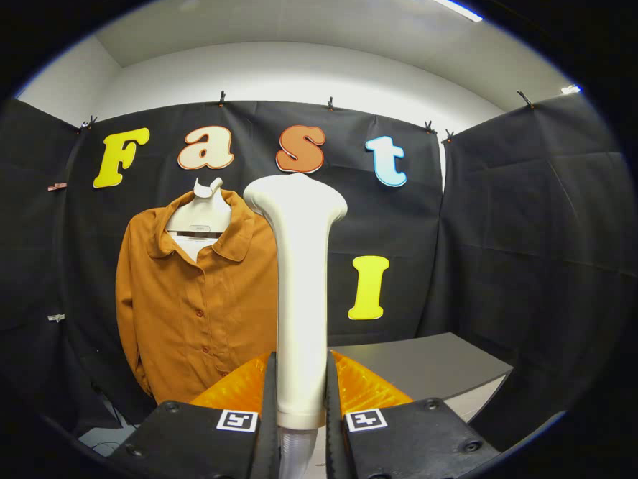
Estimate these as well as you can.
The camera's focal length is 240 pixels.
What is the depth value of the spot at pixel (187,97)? Approximately 79.8 cm.
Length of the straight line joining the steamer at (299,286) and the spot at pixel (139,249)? That's roughly 47.7 cm.
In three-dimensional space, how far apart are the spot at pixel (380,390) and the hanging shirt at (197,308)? Looks like 44.3 cm.
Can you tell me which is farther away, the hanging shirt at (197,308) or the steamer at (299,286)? Farther: the hanging shirt
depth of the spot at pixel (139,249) The depth is 41.0 cm.
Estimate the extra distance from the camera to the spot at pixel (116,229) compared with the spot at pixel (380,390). Estimated 61.6 cm.
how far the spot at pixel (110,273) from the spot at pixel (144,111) roughly 88.7 cm
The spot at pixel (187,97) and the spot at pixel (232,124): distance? Around 34.3 cm.
